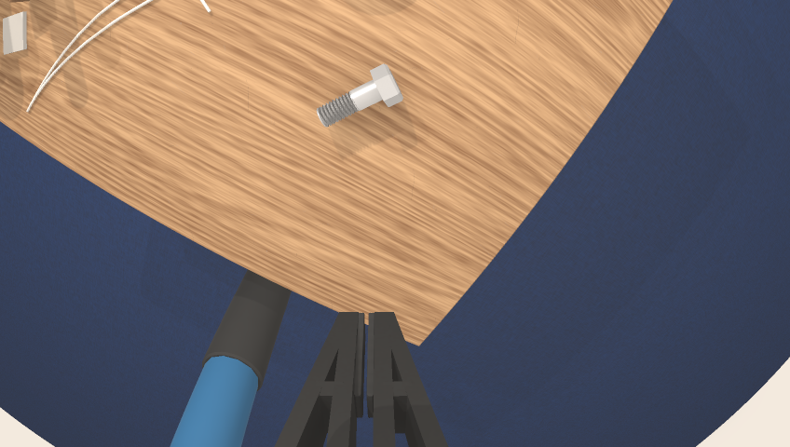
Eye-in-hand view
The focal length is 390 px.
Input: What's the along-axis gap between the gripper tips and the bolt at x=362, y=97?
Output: 26.0 cm
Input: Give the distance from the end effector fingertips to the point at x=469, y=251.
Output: 33.8 cm
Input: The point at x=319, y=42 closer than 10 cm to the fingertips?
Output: no
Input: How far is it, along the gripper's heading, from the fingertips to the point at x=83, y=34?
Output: 29.0 cm
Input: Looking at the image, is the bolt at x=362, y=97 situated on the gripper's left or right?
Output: left
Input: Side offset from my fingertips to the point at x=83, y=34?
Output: 31.4 cm left
